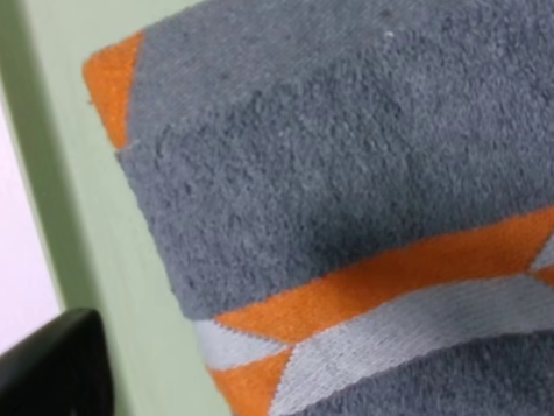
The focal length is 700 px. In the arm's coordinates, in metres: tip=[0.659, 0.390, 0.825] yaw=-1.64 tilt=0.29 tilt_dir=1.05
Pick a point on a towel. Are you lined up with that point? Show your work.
Towel: pixel (428, 164)
Spot straight below the gripper: (434, 247)
Gap right in the image ≈ -0.002 m
Gap up in the image ≈ 0.022 m
Image right, in the arm's axes = (cos(yaw), sin(yaw)) = (cos(-1.64), sin(-1.64)) = (-0.069, -0.998)
Image up, in the arm's axes = (-sin(yaw), cos(yaw)) = (0.998, -0.069)
Move = gap right × image right + gap up × image up = -0.002 × (-0.069, -0.998) + 0.022 × (0.998, -0.069) = (0.022, 0.000) m
New position = tip + move = (0.659, 0.390) + (0.022, 0.000) = (0.681, 0.390) m
Length of the move = √(0.022² + 0.000²) = 0.022 m
Lined up (within 0.02 m)? 0.022 ≥ 0.02, so no
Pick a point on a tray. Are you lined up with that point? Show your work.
Tray: pixel (52, 128)
Spot straight below the gripper: (434, 247)
Gap right in the image ≈ -0.131 m
Gap up in the image ≈ 0.017 m
Image right, in the arm's axes = (cos(yaw), sin(yaw)) = (cos(-1.64), sin(-1.64)) = (-0.069, -0.998)
Image up, in the arm's axes = (-sin(yaw), cos(yaw)) = (0.998, -0.069)
Move = gap right × image right + gap up × image up = -0.131 × (-0.069, -0.998) + 0.017 × (0.998, -0.069) = (0.026, 0.130) m
New position = tip + move = (0.659, 0.390) + (0.026, 0.130) = (0.685, 0.520) m
Length of the move = √(0.026² + 0.130²) = 0.133 m
Lined up (within 0.02 m)? 0.133 ≥ 0.02, so no
